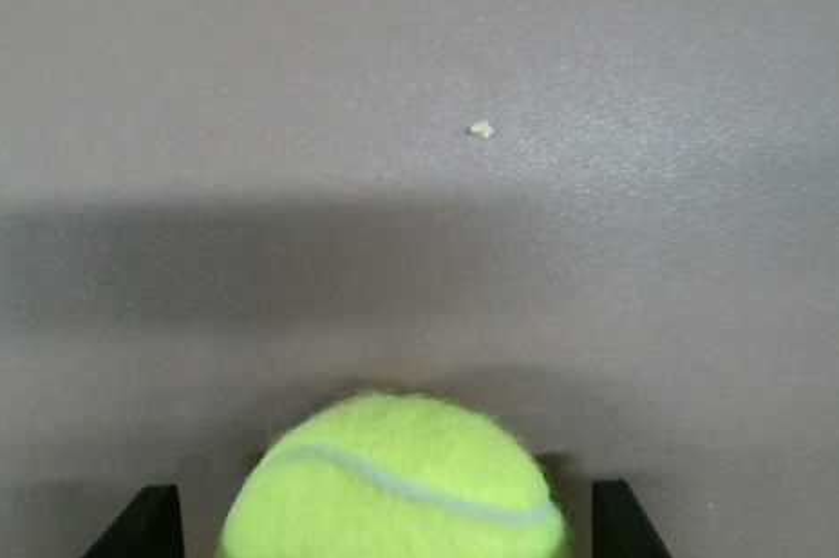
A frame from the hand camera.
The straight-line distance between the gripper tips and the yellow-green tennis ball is 5.8 centimetres.
